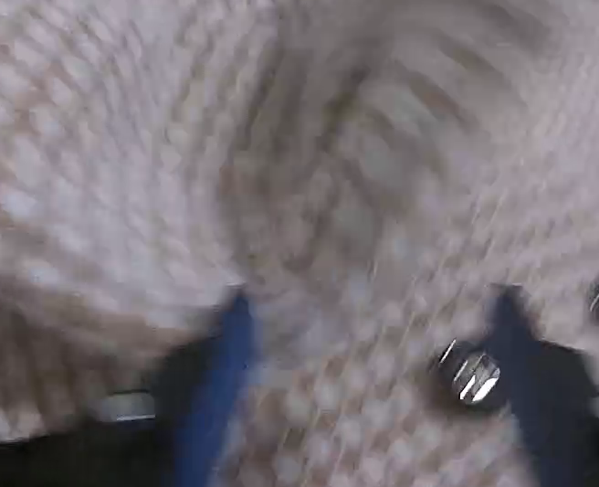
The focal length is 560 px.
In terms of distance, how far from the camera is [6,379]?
0.417 feet

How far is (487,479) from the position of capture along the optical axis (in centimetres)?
14.0

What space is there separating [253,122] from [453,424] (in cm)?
11.3

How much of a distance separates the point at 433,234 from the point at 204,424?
107 millimetres

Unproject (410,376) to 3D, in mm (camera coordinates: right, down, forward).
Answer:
(30, 38, 153)

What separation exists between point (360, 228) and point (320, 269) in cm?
1.6

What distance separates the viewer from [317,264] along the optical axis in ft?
0.523

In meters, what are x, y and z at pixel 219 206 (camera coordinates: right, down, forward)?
(-0.024, -0.011, 0.164)

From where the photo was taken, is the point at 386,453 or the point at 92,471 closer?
the point at 92,471

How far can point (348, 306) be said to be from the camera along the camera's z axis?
0.157m

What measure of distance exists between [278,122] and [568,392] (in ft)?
0.415

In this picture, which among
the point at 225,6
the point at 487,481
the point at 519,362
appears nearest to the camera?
the point at 519,362

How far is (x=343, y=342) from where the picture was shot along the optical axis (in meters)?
0.154

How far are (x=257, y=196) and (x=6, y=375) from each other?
0.090 metres

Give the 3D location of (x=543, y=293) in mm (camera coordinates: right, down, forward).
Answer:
(80, 18, 175)

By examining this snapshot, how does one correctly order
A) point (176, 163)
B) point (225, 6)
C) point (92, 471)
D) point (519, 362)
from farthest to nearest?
1. point (225, 6)
2. point (176, 163)
3. point (519, 362)
4. point (92, 471)

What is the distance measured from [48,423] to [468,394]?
0.370 feet

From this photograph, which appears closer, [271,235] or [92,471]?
[92,471]

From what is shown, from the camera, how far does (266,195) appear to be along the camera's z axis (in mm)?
169

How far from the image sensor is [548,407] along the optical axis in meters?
0.084

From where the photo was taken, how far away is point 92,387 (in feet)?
0.438

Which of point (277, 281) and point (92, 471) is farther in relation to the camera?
point (277, 281)

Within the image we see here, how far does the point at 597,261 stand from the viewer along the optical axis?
0.611 ft
